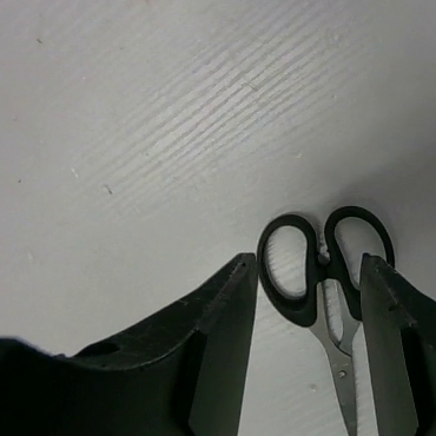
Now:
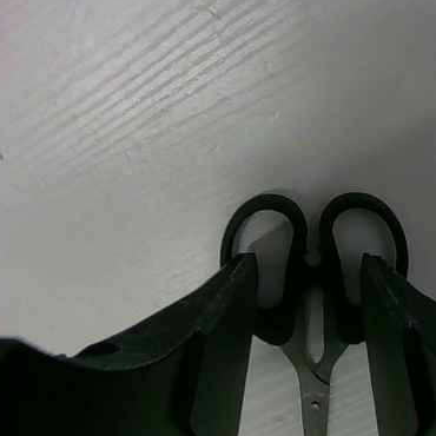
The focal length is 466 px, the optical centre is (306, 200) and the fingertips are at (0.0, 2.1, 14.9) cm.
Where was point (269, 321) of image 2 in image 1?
[298, 306]
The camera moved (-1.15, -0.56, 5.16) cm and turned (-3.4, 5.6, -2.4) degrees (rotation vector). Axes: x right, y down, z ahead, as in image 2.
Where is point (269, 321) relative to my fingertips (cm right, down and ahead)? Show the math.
In image 1: (298, 306)
Lens distortion: small
With the camera's turn undone = (298, 306) rotated by (3.4, -5.6, 2.4) degrees = (249, 277)
Shift in y = 277 - 321 = -44 px
Pixels from centre = 277 - 200 = 77 px
Depth = (focal length × move down - pixels from centre × move ahead) / shift = (466 × (-0.56) - 77 × 5.16) / (-44) = (-260.96 - 397.32) / (-44) = -658.28 / (-44) = 15.0 cm
Right of the camera = (x - centre x) × depth / focal length = (269 - 306) × 15.0 / 466 = -1.2 cm
Down from the camera = (y - centre y) × depth / focal length = (321 - 200) × 15.0 / 466 = 3.9 cm
Offset = (right, down, depth) - fingertips = (-1.2, 3.9, 15.0) - (0.0, 2.1, 14.9) = (-1.2, 1.8, 0.1) cm
Is that point where the fingertips would close? maybe
